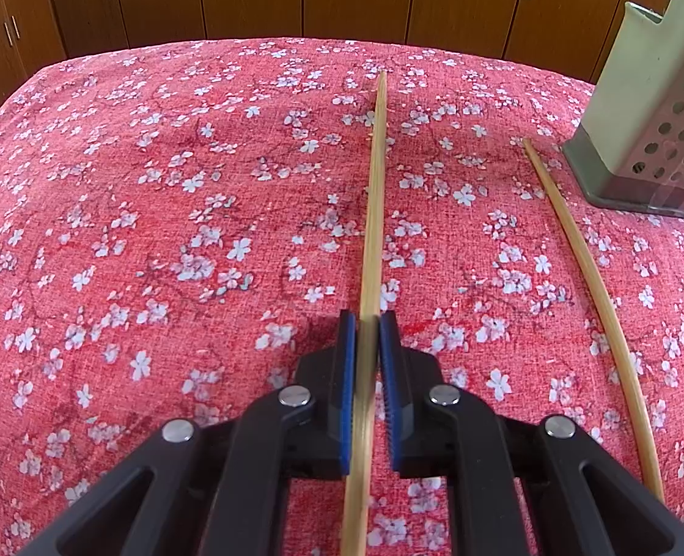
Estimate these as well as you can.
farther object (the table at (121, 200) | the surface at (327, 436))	the table at (121, 200)
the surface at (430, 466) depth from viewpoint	71 mm
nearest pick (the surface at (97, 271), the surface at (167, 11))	the surface at (97, 271)
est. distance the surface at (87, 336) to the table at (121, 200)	71 mm
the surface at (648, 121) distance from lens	121 mm
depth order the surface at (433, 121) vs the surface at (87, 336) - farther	the surface at (433, 121)
